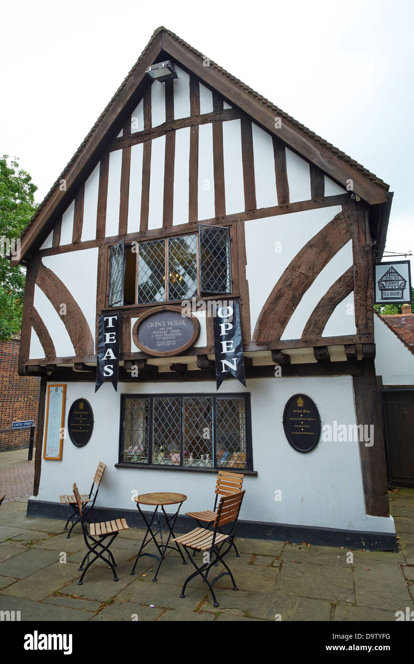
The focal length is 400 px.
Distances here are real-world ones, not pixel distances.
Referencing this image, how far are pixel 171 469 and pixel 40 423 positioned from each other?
9.46 feet

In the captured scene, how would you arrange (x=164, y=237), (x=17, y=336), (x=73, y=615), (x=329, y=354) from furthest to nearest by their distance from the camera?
(x=17, y=336)
(x=164, y=237)
(x=329, y=354)
(x=73, y=615)

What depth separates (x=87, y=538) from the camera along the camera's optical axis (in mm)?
6277

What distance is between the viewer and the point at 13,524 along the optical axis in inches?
273

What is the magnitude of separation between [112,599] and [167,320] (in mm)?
3665

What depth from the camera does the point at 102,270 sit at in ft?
23.1

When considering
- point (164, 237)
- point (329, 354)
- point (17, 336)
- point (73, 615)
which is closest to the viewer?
point (73, 615)

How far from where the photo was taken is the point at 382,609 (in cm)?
383

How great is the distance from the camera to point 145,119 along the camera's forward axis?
7.38 metres

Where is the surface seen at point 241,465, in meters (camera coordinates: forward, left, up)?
(6.16, -0.53, -2.06)

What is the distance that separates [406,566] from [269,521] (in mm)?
1803

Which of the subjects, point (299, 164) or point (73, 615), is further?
point (299, 164)

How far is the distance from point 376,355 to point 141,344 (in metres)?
6.51

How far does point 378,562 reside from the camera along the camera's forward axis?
4938mm

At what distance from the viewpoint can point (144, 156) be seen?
23.6 feet

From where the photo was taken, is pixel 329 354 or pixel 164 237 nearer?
pixel 329 354

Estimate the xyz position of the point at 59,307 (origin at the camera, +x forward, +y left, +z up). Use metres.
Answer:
(7.27, 2.69, 0.44)

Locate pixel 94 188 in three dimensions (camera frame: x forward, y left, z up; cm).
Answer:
(750, 211, 269)

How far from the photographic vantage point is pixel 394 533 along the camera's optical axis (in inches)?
207

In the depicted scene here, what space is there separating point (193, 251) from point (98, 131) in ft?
9.96

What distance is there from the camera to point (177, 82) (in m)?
7.23

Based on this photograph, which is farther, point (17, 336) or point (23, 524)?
point (17, 336)

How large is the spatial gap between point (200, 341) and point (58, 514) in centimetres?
421
